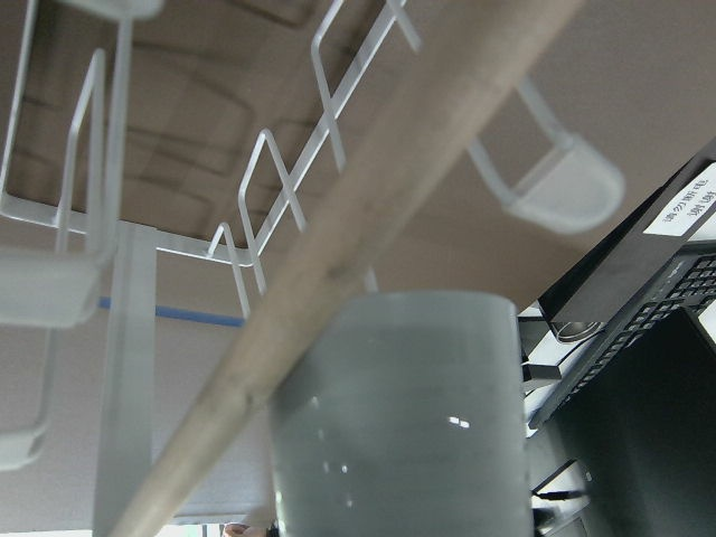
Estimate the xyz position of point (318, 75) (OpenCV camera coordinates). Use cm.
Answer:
(-1.7, -8.0, 21.6)

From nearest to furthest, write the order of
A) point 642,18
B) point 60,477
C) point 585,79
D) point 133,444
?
point 133,444 < point 642,18 < point 585,79 < point 60,477

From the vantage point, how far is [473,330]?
0.355 ft

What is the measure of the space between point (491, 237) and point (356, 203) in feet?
0.99

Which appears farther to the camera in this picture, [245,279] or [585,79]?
[245,279]

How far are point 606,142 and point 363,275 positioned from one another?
0.29 metres

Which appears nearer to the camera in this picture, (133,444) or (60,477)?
(133,444)

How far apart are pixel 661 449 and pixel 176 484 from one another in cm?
43.5

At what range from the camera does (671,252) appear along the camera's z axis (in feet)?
1.62

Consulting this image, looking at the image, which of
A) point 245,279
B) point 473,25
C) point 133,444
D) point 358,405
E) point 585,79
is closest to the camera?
point 473,25

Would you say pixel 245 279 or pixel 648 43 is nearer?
pixel 648 43

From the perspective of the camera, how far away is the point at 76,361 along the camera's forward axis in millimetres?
362

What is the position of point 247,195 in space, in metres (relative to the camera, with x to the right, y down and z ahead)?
(-0.062, -0.040, 0.287)

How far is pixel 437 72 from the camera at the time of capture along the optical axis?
0.214 ft

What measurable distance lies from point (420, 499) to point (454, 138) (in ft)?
0.23

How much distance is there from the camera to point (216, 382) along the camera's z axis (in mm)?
108

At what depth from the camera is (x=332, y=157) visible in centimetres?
27.9

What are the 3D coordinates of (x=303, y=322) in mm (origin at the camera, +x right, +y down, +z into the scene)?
(-10, 10, 93)

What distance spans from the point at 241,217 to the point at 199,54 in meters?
0.08

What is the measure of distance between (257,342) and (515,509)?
0.210ft

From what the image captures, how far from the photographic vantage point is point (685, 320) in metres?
0.43

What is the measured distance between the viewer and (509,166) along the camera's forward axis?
1.037 ft

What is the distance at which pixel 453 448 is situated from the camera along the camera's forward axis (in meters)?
0.10
